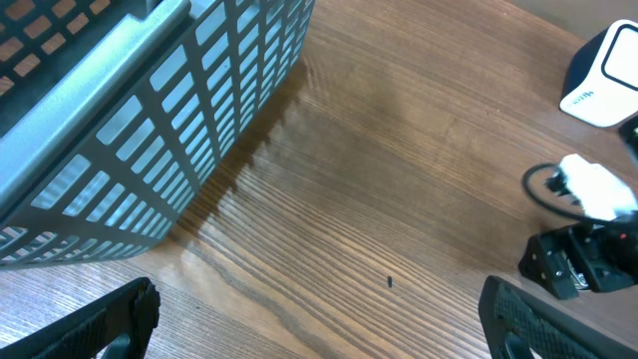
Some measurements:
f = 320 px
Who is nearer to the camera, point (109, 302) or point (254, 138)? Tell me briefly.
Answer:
That's point (109, 302).
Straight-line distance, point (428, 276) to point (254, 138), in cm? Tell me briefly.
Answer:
Around 27 cm.
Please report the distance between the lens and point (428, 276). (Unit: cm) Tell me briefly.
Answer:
It's roughly 39 cm from the lens.
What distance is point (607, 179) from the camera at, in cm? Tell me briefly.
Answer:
33 cm from the camera.
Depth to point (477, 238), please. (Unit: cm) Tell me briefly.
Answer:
41 cm from the camera.
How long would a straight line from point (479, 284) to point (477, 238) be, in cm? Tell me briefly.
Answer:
approx 6 cm
